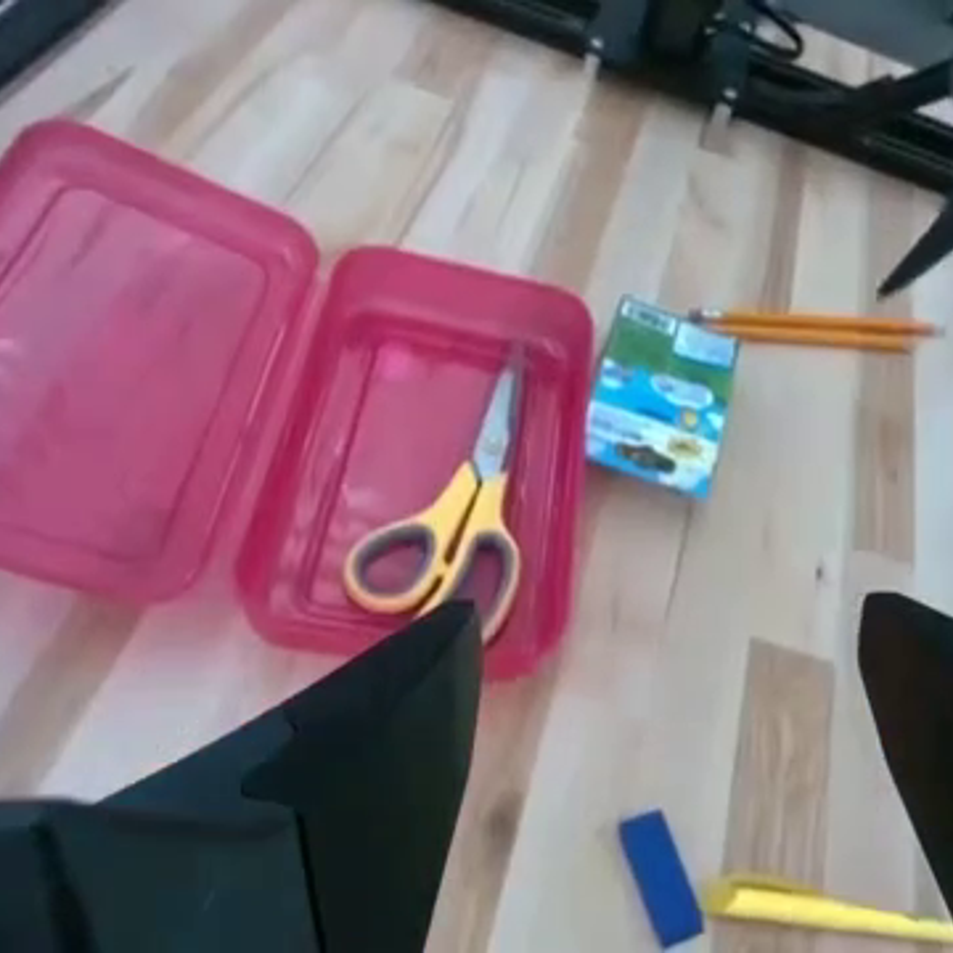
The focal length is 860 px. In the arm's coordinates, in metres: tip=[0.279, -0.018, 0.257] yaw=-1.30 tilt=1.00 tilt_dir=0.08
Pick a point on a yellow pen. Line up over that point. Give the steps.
Yellow pen: at (742, 898)
Going straight down, the gripper lands at: (423, 939)
Offset right in the picture ≈ 0.125 m
Offset up in the picture ≈ 0.018 m
Picture right, in the arm's axes = (cos(yaw), sin(yaw)) = (cos(-1.30), sin(-1.30)) = (0.267, -0.964)
Picture up, in the arm's axes = (-sin(yaw), cos(yaw)) = (0.964, 0.267)
Move = offset right × picture right + offset up × picture up = 0.125 × (0.267, -0.964) + 0.018 × (0.964, 0.267) = (0.051, -0.116) m
Goal = tip + move = (0.279, -0.018) + (0.051, -0.116) = (0.330, -0.134) m
Length of the move = √(0.051² + (-0.116)²) = 0.127 m
Lined up before the move (within 0.02 m)? 0.127 ≥ 0.02, so no
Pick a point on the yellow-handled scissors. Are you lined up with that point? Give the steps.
Yellow-handled scissors: at (459, 528)
Going straight down, the gripper lands at: (423, 939)
Offset right in the picture ≈ -0.004 m
Offset up in the picture ≈ 0.172 m
Picture right, in the arm's axes = (cos(yaw), sin(yaw)) = (cos(-1.30), sin(-1.30)) = (0.267, -0.964)
Picture up, in the arm's axes = (-sin(yaw), cos(yaw)) = (0.964, 0.267)
Move = offset right × picture right + offset up × picture up = -0.004 × (0.267, -0.964) + 0.172 × (0.964, 0.267) = (0.165, 0.050) m
Goal = tip + move = (0.279, -0.018) + (0.165, 0.050) = (0.444, 0.032) m
Length of the move = √(0.165² + 0.050²) = 0.172 m
Lined up (within 0.02 m)? 0.172 ≥ 0.02, so no
